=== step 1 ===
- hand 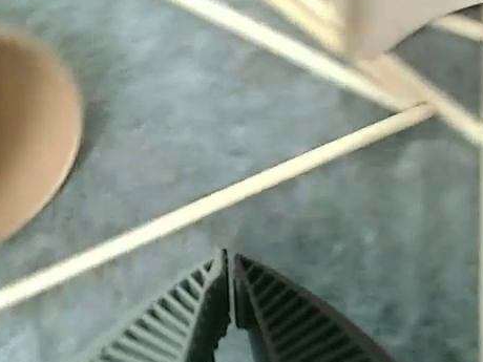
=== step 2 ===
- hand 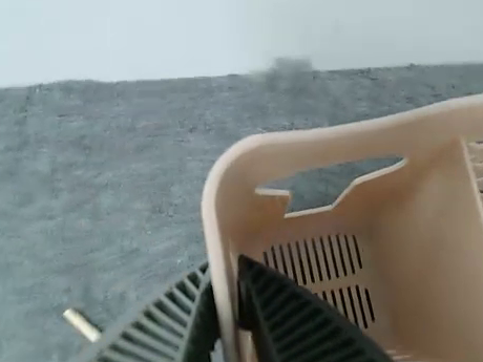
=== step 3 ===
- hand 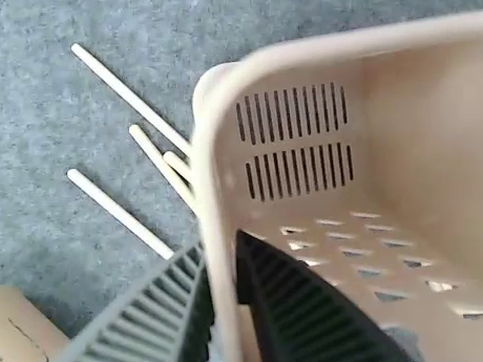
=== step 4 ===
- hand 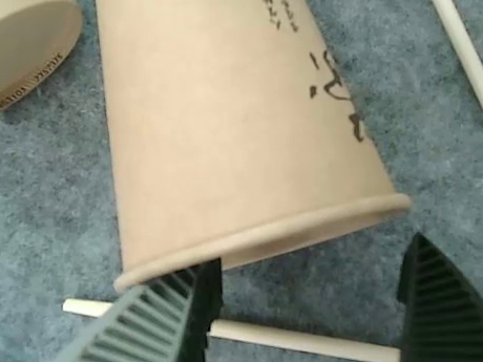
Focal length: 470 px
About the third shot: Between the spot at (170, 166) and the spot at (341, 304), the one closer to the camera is the spot at (341, 304).
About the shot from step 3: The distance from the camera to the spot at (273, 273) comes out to 11.5 cm.
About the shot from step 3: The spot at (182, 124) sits 24.9 cm from the camera.
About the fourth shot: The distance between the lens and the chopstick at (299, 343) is 15.9 cm.
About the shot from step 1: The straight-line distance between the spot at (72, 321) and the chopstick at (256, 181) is 7.4 cm.
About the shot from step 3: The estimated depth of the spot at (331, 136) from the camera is 24.6 cm.
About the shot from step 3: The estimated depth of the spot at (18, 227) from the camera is 25.1 cm.
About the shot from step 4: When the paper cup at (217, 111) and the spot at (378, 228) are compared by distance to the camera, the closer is the paper cup at (217, 111).
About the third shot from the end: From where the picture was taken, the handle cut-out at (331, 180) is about 28.1 cm away.
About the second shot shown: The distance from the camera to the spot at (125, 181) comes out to 28.4 cm.
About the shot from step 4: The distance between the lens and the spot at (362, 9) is 16.7 cm.
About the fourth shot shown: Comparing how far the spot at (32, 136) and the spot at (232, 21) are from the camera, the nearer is the spot at (232, 21).
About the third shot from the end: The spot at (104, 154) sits 29.2 cm from the camera.
